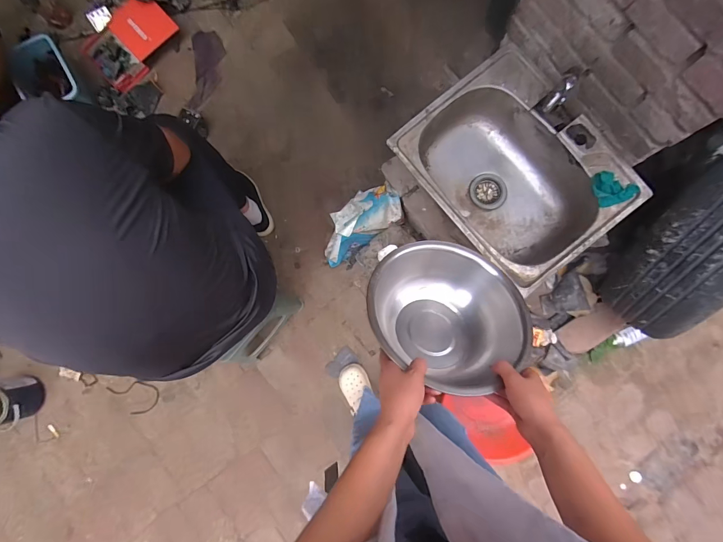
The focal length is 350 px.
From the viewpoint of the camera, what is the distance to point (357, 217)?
1.105 m

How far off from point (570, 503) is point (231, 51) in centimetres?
175.0

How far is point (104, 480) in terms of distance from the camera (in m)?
1.318

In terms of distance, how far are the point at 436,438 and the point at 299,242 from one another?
1.002 meters

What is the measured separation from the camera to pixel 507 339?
0.589m

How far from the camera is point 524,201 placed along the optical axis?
1025 mm

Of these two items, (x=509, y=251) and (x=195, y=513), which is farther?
(x=195, y=513)

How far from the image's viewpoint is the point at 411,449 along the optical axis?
54.2 cm

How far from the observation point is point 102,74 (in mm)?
1385

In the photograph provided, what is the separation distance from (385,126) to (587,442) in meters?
1.393

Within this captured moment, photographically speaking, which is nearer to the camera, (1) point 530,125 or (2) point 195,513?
(1) point 530,125

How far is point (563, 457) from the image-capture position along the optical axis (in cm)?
40.6

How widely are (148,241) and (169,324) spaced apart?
19.3cm

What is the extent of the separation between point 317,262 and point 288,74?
0.781 m

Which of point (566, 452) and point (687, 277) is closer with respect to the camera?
point (566, 452)

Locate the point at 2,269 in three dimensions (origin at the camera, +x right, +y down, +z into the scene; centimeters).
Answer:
(-52.8, -0.2, 51.9)

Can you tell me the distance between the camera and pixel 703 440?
1.253 meters

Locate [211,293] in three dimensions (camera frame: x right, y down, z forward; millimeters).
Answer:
(-317, 47, 749)

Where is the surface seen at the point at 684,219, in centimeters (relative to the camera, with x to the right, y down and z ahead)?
(73.6, -11.8, 80.4)

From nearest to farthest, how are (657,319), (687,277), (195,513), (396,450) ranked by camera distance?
(396,450)
(687,277)
(657,319)
(195,513)

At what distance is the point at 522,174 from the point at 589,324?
24.55 inches

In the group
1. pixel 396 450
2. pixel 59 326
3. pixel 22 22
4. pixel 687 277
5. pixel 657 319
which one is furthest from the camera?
pixel 22 22

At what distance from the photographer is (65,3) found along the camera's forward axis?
1.394 m
